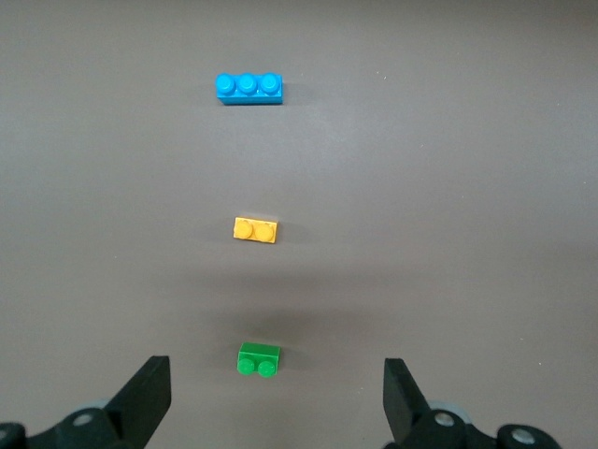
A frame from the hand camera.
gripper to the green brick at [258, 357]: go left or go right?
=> Left
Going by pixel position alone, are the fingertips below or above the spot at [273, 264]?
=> Below
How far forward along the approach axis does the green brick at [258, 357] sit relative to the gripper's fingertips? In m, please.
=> 0.385 metres
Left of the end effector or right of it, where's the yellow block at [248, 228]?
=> Left
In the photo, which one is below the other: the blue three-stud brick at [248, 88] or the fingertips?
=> The fingertips
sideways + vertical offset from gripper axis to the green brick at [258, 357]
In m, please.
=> Left 0.058 metres and down 0.173 metres
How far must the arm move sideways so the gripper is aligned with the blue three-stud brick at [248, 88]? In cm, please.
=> Left 6.8 centimetres
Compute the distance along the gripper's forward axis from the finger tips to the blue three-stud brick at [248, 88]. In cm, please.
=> 37.5 centimetres
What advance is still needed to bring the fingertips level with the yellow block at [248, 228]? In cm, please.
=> 37.5 centimetres
